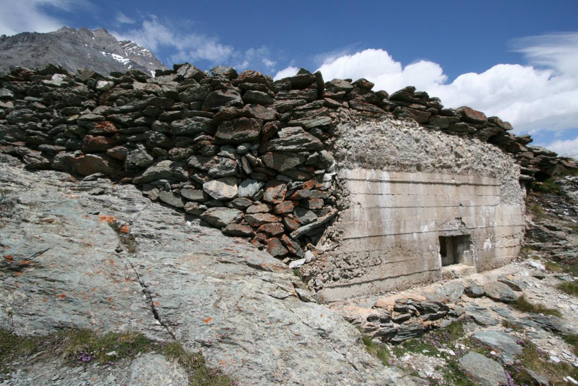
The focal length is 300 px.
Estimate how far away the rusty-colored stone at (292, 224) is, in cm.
560.9
